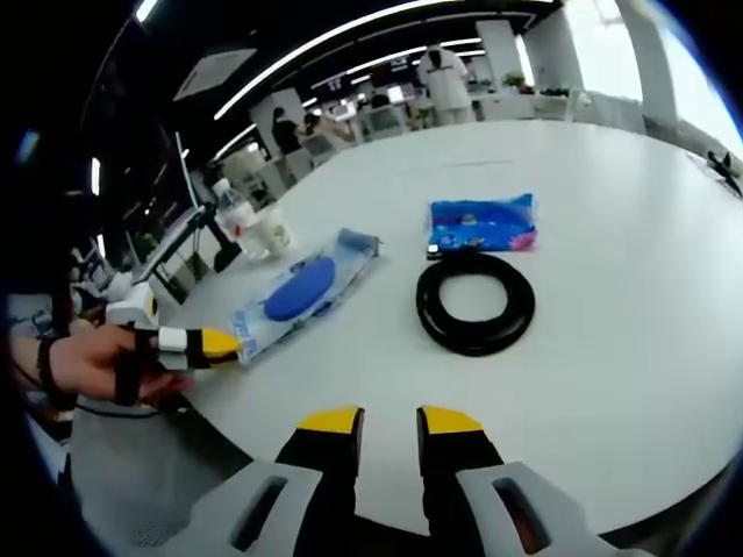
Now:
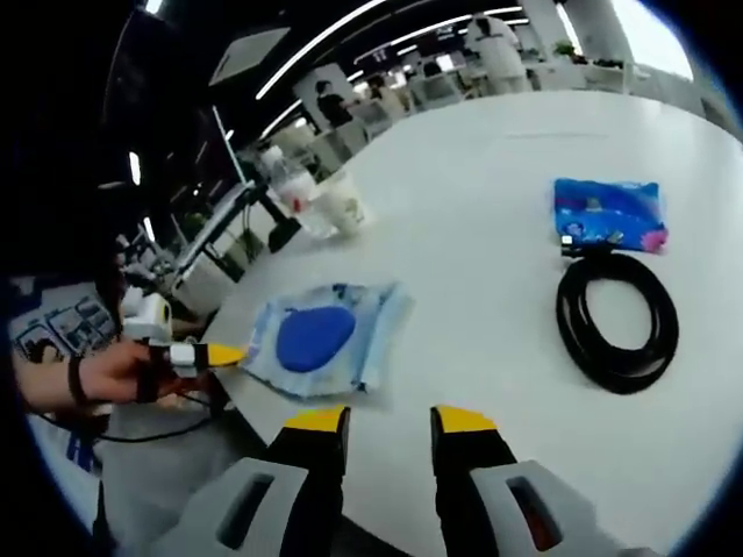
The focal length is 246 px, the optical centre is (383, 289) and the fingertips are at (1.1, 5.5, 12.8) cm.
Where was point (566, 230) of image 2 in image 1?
[439, 242]
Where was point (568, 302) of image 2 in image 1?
[424, 294]
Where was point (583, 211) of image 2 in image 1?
[458, 225]
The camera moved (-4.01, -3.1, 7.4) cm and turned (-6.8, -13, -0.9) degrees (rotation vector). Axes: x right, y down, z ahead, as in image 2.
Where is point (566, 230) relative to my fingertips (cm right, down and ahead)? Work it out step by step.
Same point in image 1: (439, 242)
Lens distortion: too large to triangulate
Estimated depth: about 17.2 cm
Right of the camera: about 16.4 cm
Down from the camera: about -5.3 cm
From the fingertips = (right, down, depth) - fingertips = (16.4, -5.3, 17.2) - (1.1, 5.5, 12.8) = (15.3, -10.8, 4.4) cm
Between the fingers? no
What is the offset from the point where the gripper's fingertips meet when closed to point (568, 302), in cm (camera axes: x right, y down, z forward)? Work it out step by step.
Same point in image 1: (424, 294)
Lens distortion: too large to triangulate
Estimated depth: about 13.7 cm
Right of the camera: about 12.9 cm
Down from the camera: about 0.9 cm
From the fingertips = (right, down, depth) - fingertips = (12.9, 0.9, 13.7) - (1.1, 5.5, 12.8) = (11.8, -4.6, 0.9) cm
Between the fingers? no
